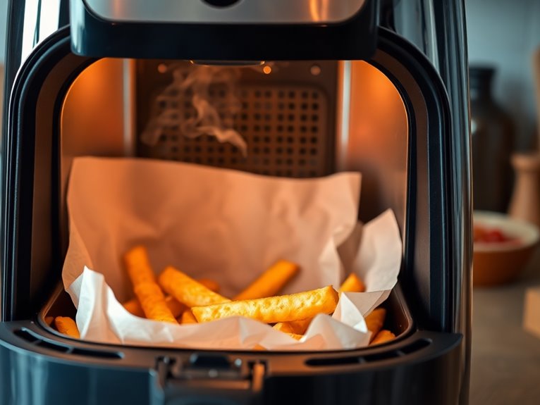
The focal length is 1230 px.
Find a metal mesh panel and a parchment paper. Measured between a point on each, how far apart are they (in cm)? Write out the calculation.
Metal mesh panel: pixel (263, 130), depth ≈ 89.1 cm
Parchment paper: pixel (218, 248), depth ≈ 88.5 cm
Gap in the image plane ≈ 9.1 cm
Depth gap = 89.1 - 88.5 = 0.6 cm
Straight-line distance = sqrt(gap in the image plane^2 + depth gap^2) = sqrt(9.1^2 + 0.6^2) = 9.1 cm
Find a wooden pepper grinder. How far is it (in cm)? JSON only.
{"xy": [529, 189], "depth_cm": 122.9}
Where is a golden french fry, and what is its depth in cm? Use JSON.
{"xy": [273, 306], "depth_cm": 73.1}
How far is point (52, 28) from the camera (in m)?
0.695
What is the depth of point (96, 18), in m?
0.670
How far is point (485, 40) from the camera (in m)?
1.281
